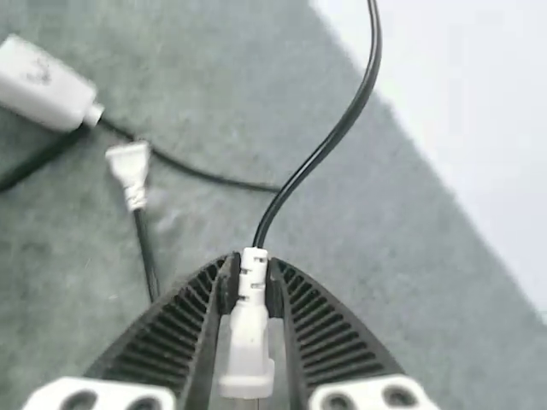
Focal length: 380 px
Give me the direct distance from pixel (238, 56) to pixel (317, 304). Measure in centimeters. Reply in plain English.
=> Somewhere around 28.7 cm.
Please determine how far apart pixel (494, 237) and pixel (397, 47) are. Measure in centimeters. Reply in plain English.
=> Around 24.1 cm, point to point.
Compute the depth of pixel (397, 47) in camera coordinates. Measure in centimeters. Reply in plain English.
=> Estimated at 42.8 cm.
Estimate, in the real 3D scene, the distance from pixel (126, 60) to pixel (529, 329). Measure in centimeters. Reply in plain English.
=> Straight line: 46.2 cm.
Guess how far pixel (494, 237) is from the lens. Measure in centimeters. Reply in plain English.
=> Roughly 44.2 cm.
